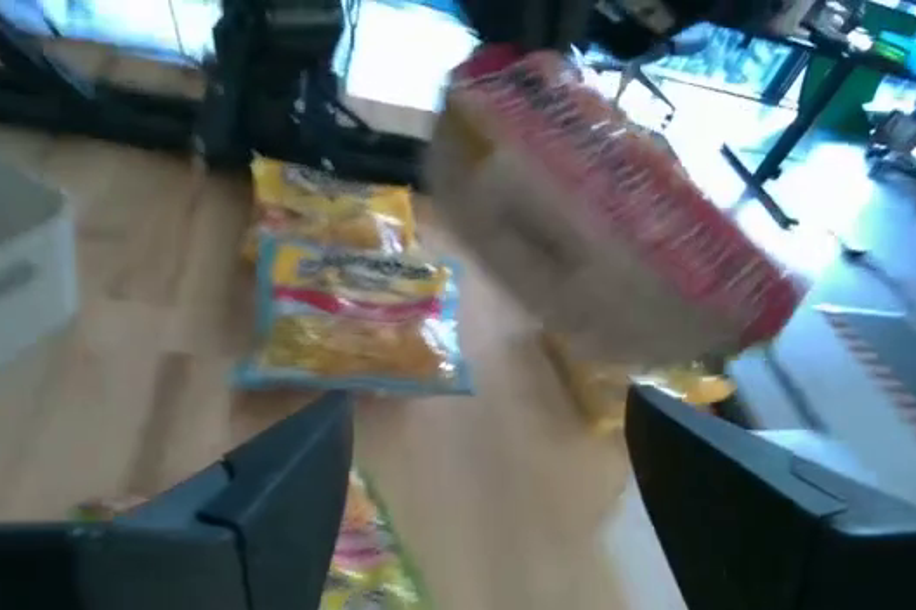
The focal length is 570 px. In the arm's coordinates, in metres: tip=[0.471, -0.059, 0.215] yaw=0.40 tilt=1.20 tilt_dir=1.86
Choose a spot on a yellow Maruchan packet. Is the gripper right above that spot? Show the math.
Yellow Maruchan packet: pixel (318, 208)
Going straight down, the gripper lands: below the picture
Offset right in the picture ≈ -0.062 m
Offset up in the picture ≈ 0.312 m
Picture right, in the arm's axes = (cos(yaw), sin(yaw)) = (cos(0.40), sin(0.40)) = (0.921, 0.389)
Picture up, in the arm's axes = (-sin(yaw), cos(yaw)) = (-0.389, 0.921)
Move = offset right * picture right + offset up * picture up = -0.062 * (0.921, 0.389) + 0.312 * (-0.389, 0.921) = (-0.178, 0.263) m
Target = tip + move = (0.471, -0.059) + (-0.178, 0.263) = (0.293, 0.204) m
Distance to move = sqrt((-0.178)^2 + 0.263^2) = 0.318 m
Lined up (within 0.02 m)? 0.318 >= 0.02, so no
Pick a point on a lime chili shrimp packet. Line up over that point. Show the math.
Lime chili shrimp packet: pixel (580, 214)
Going straight down, the gripper lands: below the picture
Offset right in the picture ≈ 0.024 m
Offset up in the picture ≈ 0.062 m
Picture right, in the arm's axes = (cos(yaw), sin(yaw)) = (cos(0.40), sin(0.40)) = (0.921, 0.389)
Picture up, in the arm's axes = (-sin(yaw), cos(yaw)) = (-0.389, 0.921)
Move = offset right * picture right + offset up * picture up = 0.024 * (0.921, 0.389) + 0.062 * (-0.389, 0.921) = (-0.002, 0.066) m
Target = tip + move = (0.471, -0.059) + (-0.002, 0.066) = (0.469, 0.007) m
Distance to move = sqrt((-0.002)^2 + 0.066^2) = 0.066 m
Lined up to begin with (within 0.02 m)? 0.066 >= 0.02, so no
